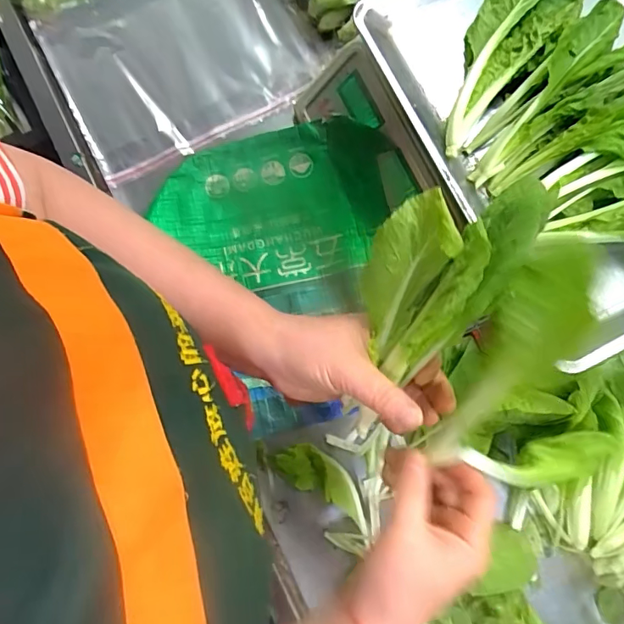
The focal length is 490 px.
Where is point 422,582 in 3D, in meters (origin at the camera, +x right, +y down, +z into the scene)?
(0.066, 0.160, 0.296)

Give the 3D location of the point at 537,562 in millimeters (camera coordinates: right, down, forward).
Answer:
(203, 224, 443)

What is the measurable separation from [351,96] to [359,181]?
0.08 meters

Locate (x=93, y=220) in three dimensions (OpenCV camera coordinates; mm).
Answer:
(-147, -62, 334)

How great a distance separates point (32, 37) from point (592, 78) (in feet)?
1.75

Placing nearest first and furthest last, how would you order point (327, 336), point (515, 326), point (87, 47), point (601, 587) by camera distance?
point (515, 326) < point (327, 336) < point (601, 587) < point (87, 47)

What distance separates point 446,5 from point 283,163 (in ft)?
0.66

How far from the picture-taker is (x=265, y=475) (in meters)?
0.46

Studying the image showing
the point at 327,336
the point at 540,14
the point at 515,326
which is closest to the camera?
the point at 515,326

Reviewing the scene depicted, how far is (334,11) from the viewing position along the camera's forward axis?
48.5 cm

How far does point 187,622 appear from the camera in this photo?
0.23 meters

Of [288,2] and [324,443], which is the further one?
[288,2]

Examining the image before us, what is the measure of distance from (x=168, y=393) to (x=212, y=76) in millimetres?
390

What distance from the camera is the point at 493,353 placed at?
281 mm

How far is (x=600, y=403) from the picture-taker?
0.39 metres

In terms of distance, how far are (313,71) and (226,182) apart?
0.496ft

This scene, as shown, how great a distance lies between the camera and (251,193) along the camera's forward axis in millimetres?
494

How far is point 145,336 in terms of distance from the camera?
0.27 meters

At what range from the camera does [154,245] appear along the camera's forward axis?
33.8 cm

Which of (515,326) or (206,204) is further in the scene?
(206,204)

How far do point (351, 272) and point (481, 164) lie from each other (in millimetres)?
155

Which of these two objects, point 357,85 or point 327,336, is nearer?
point 327,336

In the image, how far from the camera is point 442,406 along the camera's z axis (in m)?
0.34
